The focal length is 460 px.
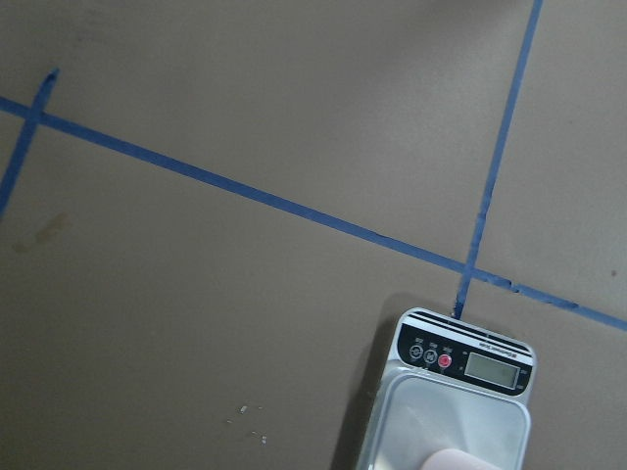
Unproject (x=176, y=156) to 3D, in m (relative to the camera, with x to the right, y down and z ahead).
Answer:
(-0.116, -0.069, 0.385)

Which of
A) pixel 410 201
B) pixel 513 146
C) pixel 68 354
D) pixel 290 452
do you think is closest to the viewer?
pixel 68 354

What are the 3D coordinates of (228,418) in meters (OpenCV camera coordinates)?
(-0.072, 0.154, 0.387)

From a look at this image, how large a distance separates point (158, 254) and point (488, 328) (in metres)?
0.318

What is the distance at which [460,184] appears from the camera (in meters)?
0.446

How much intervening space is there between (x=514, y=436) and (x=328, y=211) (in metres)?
0.265

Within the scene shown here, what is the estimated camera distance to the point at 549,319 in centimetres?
46.5

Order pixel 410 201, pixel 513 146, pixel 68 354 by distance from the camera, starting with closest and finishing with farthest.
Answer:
pixel 68 354 → pixel 410 201 → pixel 513 146

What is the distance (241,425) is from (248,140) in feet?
0.806

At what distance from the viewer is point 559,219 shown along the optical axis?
472mm

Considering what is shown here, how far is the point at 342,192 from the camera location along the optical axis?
41.7cm

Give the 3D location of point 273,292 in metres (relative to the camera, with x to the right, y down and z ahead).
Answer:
(-0.035, 0.048, 0.400)

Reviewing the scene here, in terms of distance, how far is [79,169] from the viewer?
366 mm

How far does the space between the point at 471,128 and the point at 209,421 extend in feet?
1.197

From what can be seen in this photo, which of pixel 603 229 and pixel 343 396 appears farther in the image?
pixel 603 229

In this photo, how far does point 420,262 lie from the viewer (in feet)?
1.421

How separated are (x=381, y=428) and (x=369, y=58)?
1.089 feet

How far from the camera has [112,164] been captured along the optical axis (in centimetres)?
37.2

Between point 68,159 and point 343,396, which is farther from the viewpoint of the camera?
point 343,396

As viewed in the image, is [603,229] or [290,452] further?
[603,229]

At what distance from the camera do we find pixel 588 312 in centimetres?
47.7

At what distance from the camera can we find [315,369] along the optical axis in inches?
15.97

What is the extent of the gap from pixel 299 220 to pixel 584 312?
0.318 m
